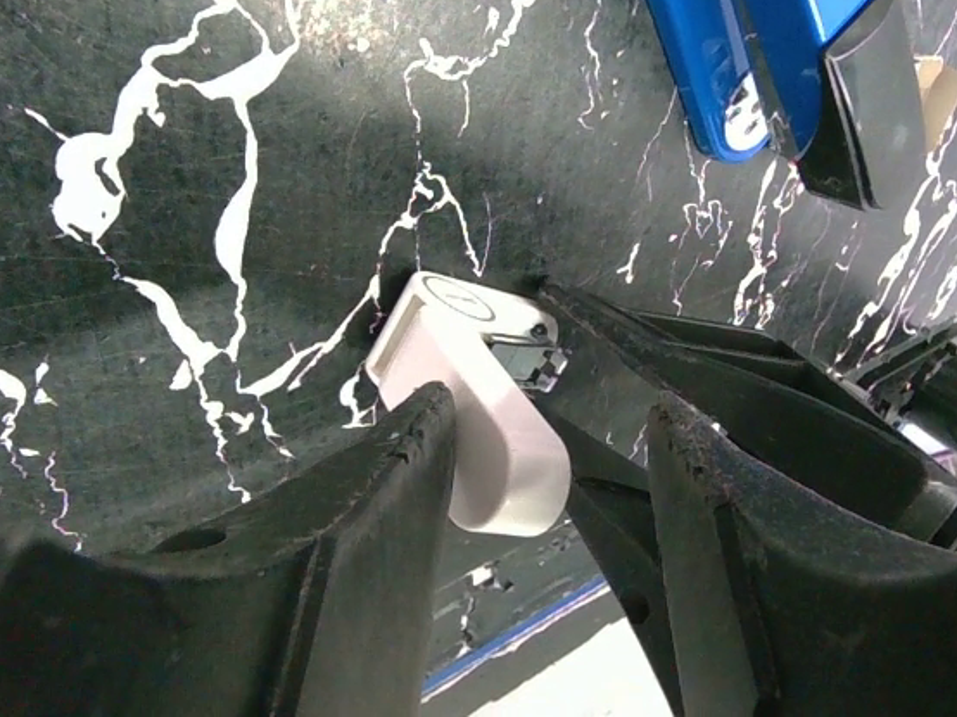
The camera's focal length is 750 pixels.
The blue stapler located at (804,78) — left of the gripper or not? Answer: No
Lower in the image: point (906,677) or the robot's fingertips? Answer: Point (906,677)
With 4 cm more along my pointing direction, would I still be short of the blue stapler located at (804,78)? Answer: Yes
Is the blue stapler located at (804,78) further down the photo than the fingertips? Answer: No
